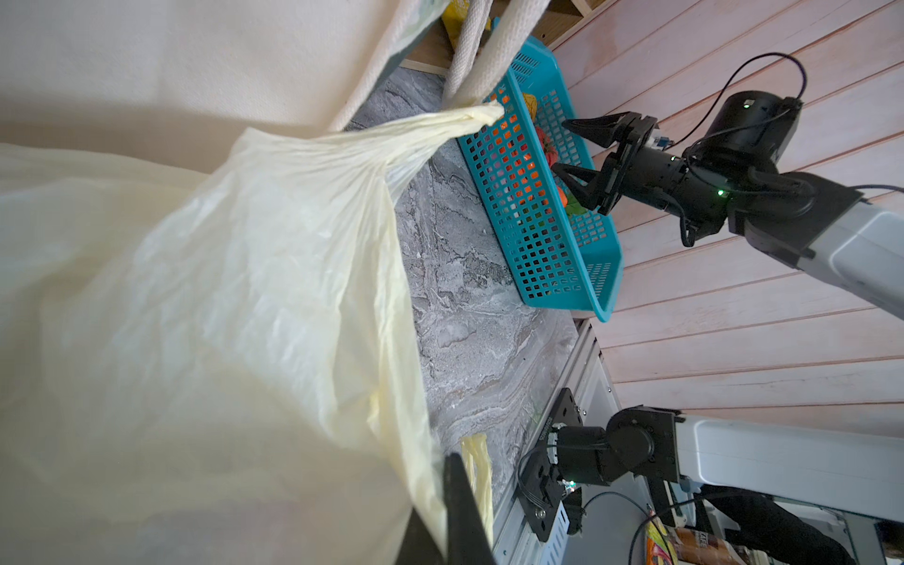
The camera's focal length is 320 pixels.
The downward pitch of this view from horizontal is 38 deg.
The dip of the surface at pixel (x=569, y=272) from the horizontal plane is 70 deg.
